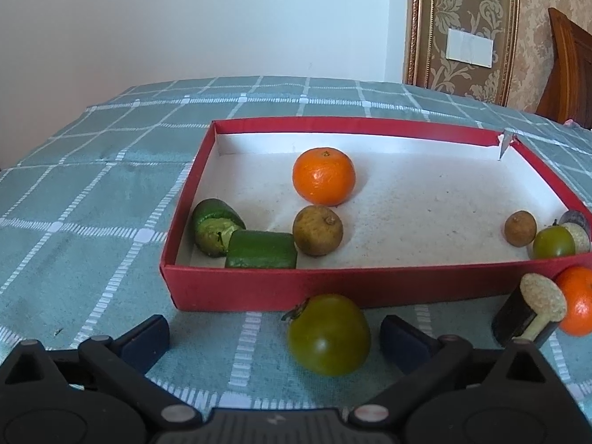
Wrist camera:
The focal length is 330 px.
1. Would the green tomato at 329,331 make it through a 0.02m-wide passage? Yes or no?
No
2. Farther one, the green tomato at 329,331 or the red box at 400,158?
red box
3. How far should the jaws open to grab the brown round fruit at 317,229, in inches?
1.1
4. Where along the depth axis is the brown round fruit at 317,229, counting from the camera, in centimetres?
17.6
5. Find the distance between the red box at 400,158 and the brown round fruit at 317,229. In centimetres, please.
16.5
